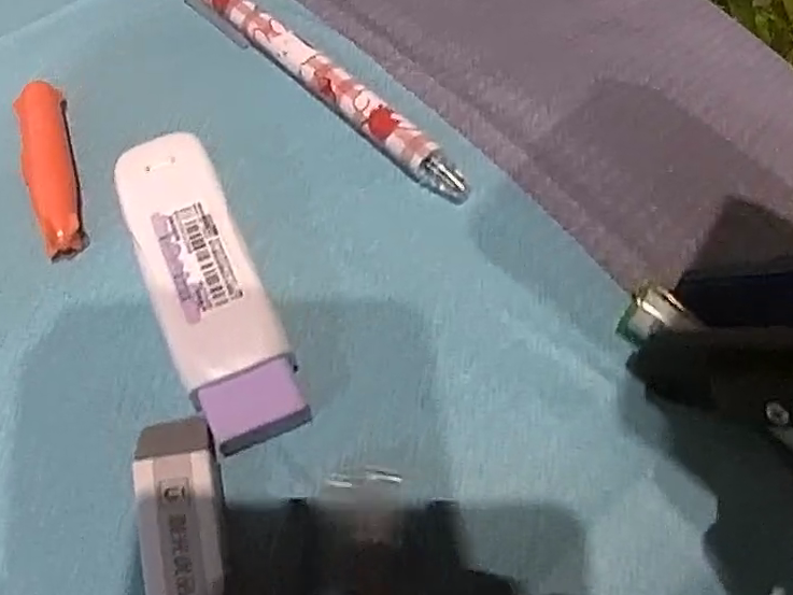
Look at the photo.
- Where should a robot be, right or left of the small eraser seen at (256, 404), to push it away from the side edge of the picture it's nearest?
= left
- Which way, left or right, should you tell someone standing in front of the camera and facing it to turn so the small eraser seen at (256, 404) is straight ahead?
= right
